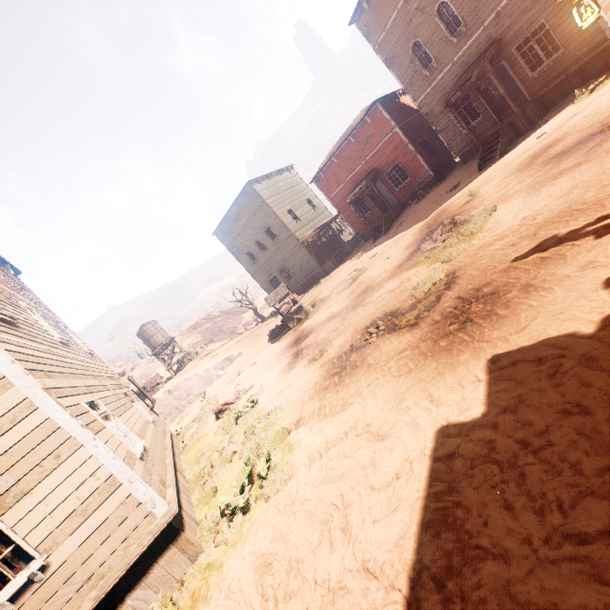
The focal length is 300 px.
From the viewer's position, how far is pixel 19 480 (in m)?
4.34

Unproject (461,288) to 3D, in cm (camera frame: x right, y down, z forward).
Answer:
(324, -34, 630)

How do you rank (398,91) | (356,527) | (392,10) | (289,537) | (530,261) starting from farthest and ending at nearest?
(398,91), (392,10), (530,261), (289,537), (356,527)

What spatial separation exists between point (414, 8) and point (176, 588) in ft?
77.3

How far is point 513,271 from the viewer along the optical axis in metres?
5.39

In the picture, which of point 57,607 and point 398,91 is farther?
point 398,91

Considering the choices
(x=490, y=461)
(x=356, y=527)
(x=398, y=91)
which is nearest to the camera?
(x=490, y=461)

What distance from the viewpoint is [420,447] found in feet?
12.0

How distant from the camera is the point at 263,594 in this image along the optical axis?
356 cm

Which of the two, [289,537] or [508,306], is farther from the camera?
[508,306]

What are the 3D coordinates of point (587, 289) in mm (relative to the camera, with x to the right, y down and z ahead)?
(3496, -195, 3773)

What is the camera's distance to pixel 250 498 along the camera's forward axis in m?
5.49

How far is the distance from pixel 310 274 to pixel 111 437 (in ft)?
83.0

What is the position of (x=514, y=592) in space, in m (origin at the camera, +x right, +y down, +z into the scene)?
(1.40, 1.93, 2.05)

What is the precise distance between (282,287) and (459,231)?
1059cm

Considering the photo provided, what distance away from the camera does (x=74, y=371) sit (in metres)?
7.76

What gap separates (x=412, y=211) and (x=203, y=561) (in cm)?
2002

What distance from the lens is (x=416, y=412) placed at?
13.8 ft

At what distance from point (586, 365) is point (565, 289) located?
5.00 feet

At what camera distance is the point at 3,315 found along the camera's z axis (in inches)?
243

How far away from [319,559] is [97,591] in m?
3.49

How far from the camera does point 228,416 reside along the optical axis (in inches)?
460

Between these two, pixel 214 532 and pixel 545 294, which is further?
pixel 214 532
